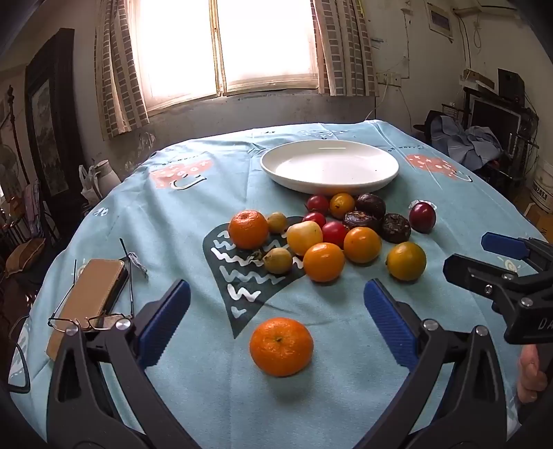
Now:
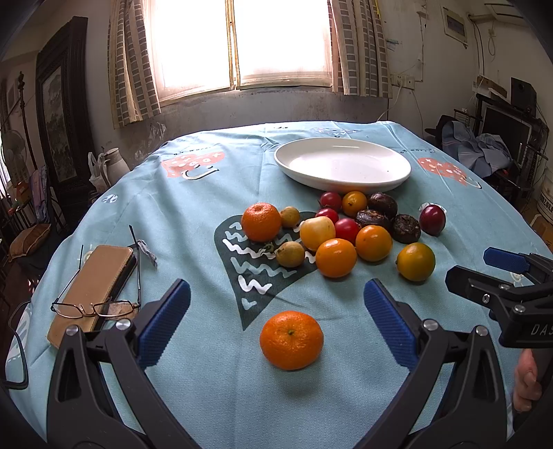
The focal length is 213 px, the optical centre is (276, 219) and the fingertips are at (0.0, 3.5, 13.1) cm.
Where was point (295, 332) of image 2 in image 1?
[283, 339]
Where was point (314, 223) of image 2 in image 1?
[301, 228]
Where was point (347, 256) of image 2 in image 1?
[335, 259]
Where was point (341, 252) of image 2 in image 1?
[329, 256]
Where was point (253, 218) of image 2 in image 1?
[239, 226]
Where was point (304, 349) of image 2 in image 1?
[293, 356]
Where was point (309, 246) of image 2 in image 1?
[297, 251]
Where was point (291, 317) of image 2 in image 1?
[278, 324]
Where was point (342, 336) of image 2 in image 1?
[332, 340]
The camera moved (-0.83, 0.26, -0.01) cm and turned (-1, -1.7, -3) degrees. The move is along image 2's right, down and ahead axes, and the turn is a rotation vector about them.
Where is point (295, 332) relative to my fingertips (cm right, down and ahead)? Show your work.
Match in image 1: (283, 339)
Lens distortion: too large to triangulate
Depth by eye ≈ 12.4 cm
Right of the camera ≈ 1.2 cm
Down from the camera ≈ 7.4 cm
Offset = (right, down, depth) - fingertips = (1.2, 7.4, 12.4) - (0.0, 3.5, 13.1) = (1.2, 3.9, -0.7) cm
Would closing now pinch that exact spot? no
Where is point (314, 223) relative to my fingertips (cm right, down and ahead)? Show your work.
Match in image 1: (301, 228)
Lens distortion: small
Without the rotation = (301, 228) rotated by (1, 1.7, 3) degrees = (307, 226)
Shift in x = 307 - 314 = -7 px, too small to triangulate
Depth by eye ≈ 21.6 cm
Right of the camera = (x - centre x) × depth / focal length = (314 - 276) × 21.6 / 213 = 3.9 cm
Down from the camera = (y - centre y) × depth / focal length = (223 - 219) × 21.6 / 213 = 0.4 cm
Offset = (right, down, depth) - fingertips = (3.9, 0.4, 21.6) - (0.0, 3.5, 13.1) = (3.9, -3.1, 8.5) cm
Would closing now pinch that exact spot? no
